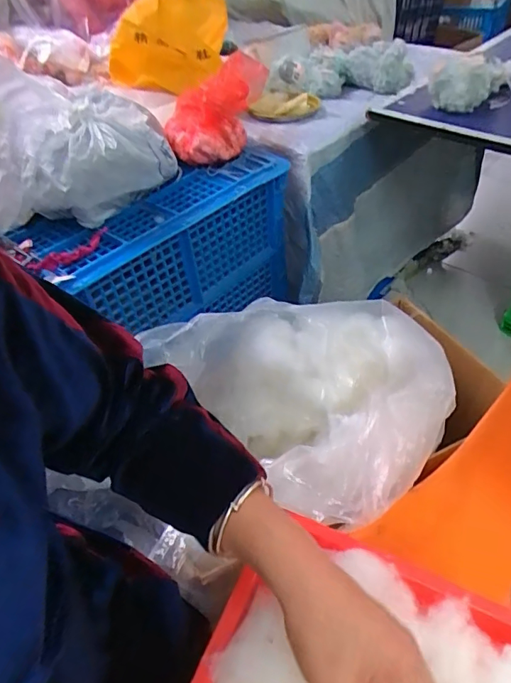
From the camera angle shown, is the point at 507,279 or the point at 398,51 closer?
the point at 398,51

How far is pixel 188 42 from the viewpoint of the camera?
2.482ft

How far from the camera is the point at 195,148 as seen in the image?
27.81 inches

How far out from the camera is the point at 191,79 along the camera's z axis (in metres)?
0.81

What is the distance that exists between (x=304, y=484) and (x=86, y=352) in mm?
327

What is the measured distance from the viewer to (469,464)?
0.56 meters

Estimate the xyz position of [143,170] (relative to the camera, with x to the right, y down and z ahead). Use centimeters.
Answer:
(-14.5, -22.2, 61.3)

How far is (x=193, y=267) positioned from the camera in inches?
27.73

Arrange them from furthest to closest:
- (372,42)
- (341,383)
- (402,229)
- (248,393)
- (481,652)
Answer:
1. (402,229)
2. (372,42)
3. (248,393)
4. (341,383)
5. (481,652)

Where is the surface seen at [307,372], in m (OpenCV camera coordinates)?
(0.075, 0.044, 0.675)

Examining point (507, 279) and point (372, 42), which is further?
point (507, 279)

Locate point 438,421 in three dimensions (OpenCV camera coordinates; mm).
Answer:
(206, 91, 533)

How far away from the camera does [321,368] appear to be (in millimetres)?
674

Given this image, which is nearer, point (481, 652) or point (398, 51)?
point (481, 652)

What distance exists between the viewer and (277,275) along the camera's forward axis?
88.7 cm

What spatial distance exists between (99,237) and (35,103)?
17.7cm

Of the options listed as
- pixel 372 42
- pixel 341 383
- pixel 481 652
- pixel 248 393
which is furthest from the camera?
pixel 372 42

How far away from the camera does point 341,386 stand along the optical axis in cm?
67.4

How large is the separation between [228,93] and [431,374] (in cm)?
48.4

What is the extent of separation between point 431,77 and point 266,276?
1.483 ft

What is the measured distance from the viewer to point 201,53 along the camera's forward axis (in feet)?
2.53

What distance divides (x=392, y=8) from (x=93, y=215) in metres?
1.29

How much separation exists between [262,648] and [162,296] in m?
0.47
